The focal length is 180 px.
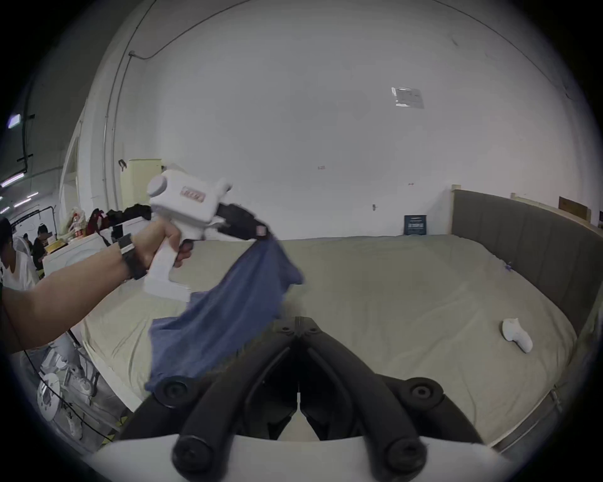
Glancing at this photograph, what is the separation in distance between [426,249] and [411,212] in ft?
1.339

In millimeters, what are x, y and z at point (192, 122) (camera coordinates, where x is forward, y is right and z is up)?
(1161, -972, 1059)

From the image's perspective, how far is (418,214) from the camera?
3.585ft

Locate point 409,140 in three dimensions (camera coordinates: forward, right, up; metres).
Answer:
(0.949, 0.740, 0.690)

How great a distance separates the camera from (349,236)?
123.4cm

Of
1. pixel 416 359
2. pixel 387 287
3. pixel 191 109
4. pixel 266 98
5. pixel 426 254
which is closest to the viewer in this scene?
pixel 416 359

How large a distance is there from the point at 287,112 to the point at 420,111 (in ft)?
3.136

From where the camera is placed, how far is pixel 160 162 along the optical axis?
4.013ft

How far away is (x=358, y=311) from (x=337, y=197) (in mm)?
862

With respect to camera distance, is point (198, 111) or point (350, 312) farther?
point (198, 111)

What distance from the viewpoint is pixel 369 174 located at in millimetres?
1086

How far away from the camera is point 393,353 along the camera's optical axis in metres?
0.316

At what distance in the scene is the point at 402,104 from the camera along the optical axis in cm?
86.9

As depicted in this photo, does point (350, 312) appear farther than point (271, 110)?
No

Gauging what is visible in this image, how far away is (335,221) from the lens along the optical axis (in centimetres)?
122.4

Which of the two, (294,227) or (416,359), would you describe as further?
(294,227)

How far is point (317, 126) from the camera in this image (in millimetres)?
1045

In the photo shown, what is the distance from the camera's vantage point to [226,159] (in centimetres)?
122.5

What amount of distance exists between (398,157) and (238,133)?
3.838 ft

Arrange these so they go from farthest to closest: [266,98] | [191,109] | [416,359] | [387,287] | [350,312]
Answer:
[191,109], [266,98], [387,287], [350,312], [416,359]

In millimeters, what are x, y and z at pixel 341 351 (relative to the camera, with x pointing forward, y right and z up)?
(69, 18, -49)

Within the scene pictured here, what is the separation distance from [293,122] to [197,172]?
0.906 meters

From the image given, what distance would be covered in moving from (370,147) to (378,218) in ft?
1.625
